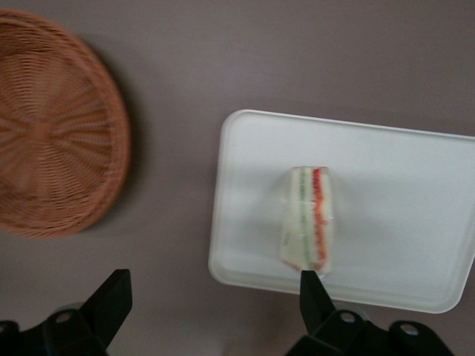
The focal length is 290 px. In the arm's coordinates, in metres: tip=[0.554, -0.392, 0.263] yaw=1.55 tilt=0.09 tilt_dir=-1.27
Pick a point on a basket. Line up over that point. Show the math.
Basket: pixel (64, 135)
Where the gripper would land: (245, 183)
Error right in the image ≈ -0.259 m
Error up in the image ≈ 0.073 m
Image right, in the arm's axes = (cos(yaw), sin(yaw)) = (cos(1.55), sin(1.55)) = (0.021, 1.000)
Image up, in the arm's axes = (-sin(yaw), cos(yaw)) = (-1.000, 0.021)
Move = error right × image right + error up × image up = -0.259 × (0.021, 1.000) + 0.073 × (-1.000, 0.021) = (-0.078, -0.257) m
Target = tip + move = (0.554, -0.392) + (-0.078, -0.257) = (0.476, -0.649) m
Distance to move = √((-0.078)² + (-0.257)²) = 0.269 m
Lined up already (within 0.02 m)? 0.269 ≥ 0.02, so no
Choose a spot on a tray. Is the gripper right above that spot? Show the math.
Tray: pixel (403, 183)
Where the gripper would land: (245, 183)
Error right in the image ≈ 0.219 m
Error up in the image ≈ 0.002 m
Image right, in the arm's axes = (cos(yaw), sin(yaw)) = (cos(1.55), sin(1.55)) = (0.021, 1.000)
Image up, in the arm's axes = (-sin(yaw), cos(yaw)) = (-1.000, 0.021)
Move = error right × image right + error up × image up = 0.219 × (0.021, 1.000) + 0.002 × (-1.000, 0.021) = (0.003, 0.219) m
Target = tip + move = (0.554, -0.392) + (0.003, 0.219) = (0.557, -0.173) m
Distance to move = √(0.003² + 0.219²) = 0.219 m
Lined up (within 0.02 m)? 0.219 ≥ 0.02, so no
